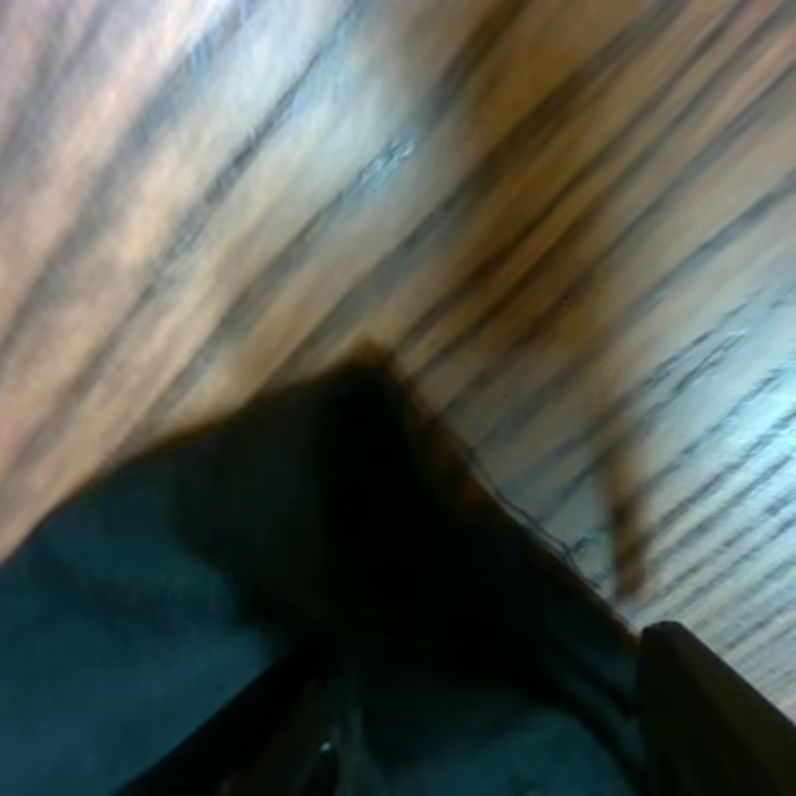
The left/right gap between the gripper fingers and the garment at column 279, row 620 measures three centimetres to the left.
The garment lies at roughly ten centimetres from the camera.
